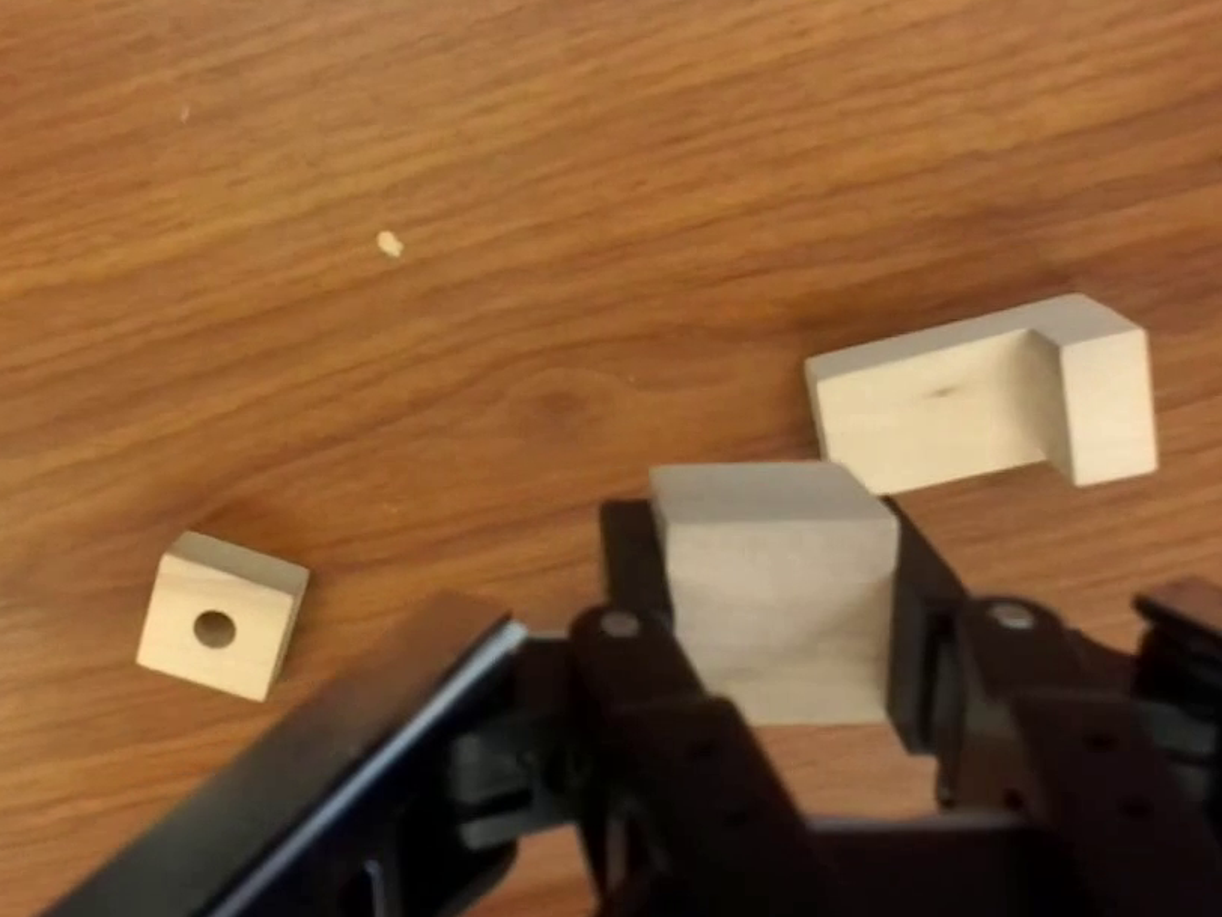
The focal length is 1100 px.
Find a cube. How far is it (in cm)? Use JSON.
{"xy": [781, 618], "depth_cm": 14.9}
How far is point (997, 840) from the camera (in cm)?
9.5
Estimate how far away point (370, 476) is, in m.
0.246
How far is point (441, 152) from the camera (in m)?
0.222
